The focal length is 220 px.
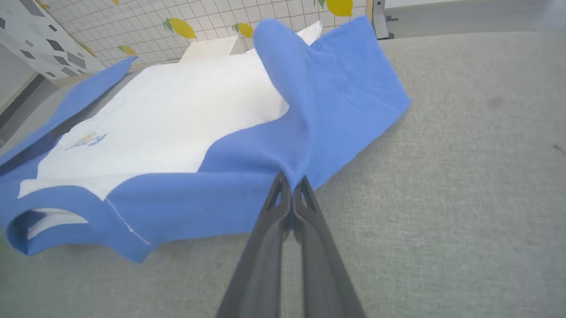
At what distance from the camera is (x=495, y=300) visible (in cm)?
13.0

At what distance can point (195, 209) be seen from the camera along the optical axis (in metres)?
0.156

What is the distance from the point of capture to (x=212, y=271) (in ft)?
0.583

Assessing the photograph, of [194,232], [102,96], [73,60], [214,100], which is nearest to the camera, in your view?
[194,232]

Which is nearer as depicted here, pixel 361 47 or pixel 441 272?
pixel 441 272

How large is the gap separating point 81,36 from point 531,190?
1.492 m

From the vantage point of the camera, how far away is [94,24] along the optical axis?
89.0cm

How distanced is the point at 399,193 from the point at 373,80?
0.378 feet

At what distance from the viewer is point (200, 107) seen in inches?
10.89

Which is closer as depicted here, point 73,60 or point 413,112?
point 413,112

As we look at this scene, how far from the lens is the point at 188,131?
9.94 inches

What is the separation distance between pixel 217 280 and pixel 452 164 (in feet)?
0.696

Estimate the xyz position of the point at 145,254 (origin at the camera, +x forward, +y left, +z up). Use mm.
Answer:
(188, 121, -84)

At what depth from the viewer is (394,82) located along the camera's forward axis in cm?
21.7

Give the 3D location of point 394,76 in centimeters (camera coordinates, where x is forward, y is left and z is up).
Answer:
(21.9, -11.1, 8.3)

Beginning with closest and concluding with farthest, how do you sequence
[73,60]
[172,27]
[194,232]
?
[194,232] → [172,27] → [73,60]

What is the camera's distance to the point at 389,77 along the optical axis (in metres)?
0.219

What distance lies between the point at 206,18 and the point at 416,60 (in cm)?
80.3

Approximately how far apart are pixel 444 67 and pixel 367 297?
25.0 centimetres

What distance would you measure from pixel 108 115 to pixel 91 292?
24.5 centimetres

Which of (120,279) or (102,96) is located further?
(102,96)

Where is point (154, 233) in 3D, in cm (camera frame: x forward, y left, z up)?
(17.6, 10.5, -6.2)

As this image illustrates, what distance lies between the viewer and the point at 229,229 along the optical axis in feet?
0.536
